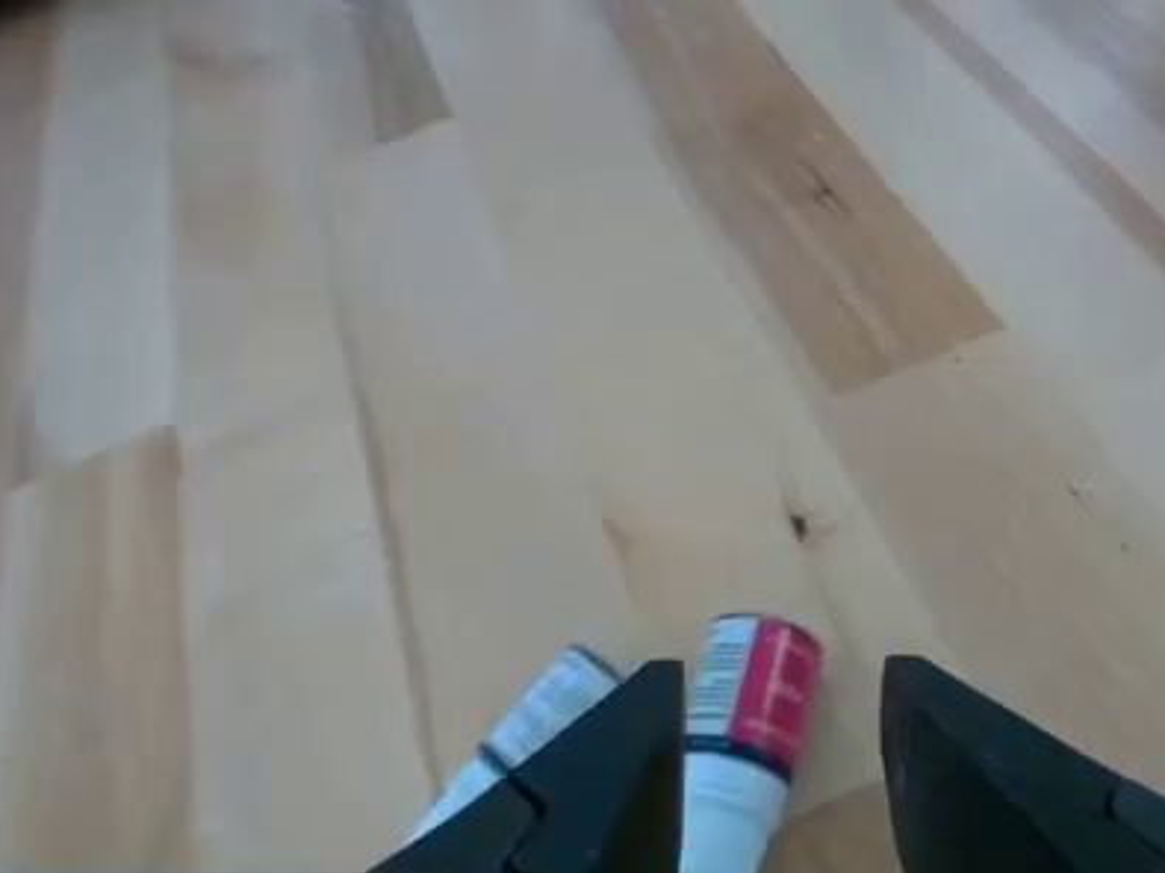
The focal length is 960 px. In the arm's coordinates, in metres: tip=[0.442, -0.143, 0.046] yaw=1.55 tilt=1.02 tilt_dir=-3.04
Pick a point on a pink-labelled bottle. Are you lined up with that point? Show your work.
Pink-labelled bottle: pixel (759, 676)
Spot straight below the gripper: (830, 845)
Error right in the picture ≈ -0.007 m
Error up in the picture ≈ 0.020 m
Picture right, in the arm's axes = (cos(yaw), sin(yaw)) = (cos(1.55), sin(1.55)) = (0.021, 1.000)
Picture up, in the arm's axes = (-sin(yaw), cos(yaw)) = (-1.000, 0.021)
Move = error right × picture right + error up × picture up = -0.007 × (0.021, 1.000) + 0.020 × (-1.000, 0.021) = (-0.020, -0.007) m
Goal = tip + move = (0.442, -0.143) + (-0.020, -0.007) = (0.422, -0.150) m
Distance to move = √((-0.020)² + (-0.007)²) = 0.021 m
Lined up (within 0.02 m)? 0.021 ≥ 0.02, so no
